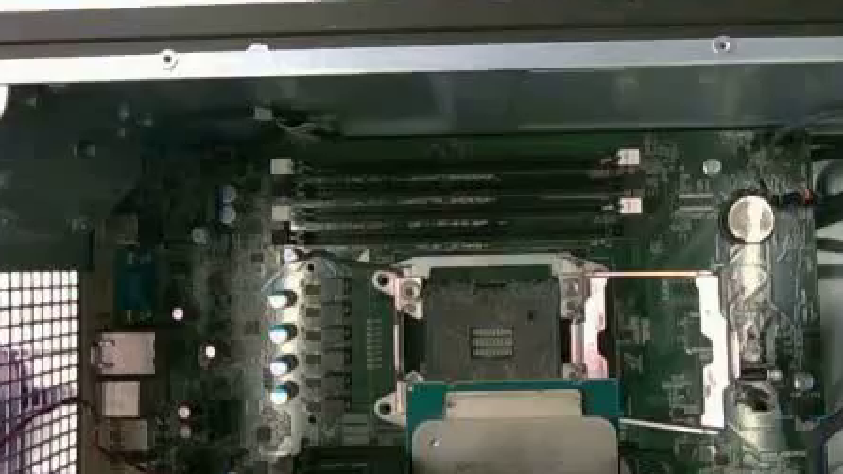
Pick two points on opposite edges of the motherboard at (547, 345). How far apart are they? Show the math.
Physical size ≈ 30.2 cm
Edges: (97, 341), (821, 349)
Size in pixels = √((821 - 97)² + (349 - 341)²) = 724 px
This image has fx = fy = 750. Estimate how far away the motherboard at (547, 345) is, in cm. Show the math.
Depth = focal length × physical size / size in pixels = 750 × 30.2 / 724 = 31.3 cm
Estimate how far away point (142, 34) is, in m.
0.187
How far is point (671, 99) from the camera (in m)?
0.276
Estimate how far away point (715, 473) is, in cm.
32.1
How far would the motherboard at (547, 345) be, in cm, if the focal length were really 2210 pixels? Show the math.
Depth = focal length × physical size / size in pixels = 2210 × 30.2 / 724 = 92.2 cm
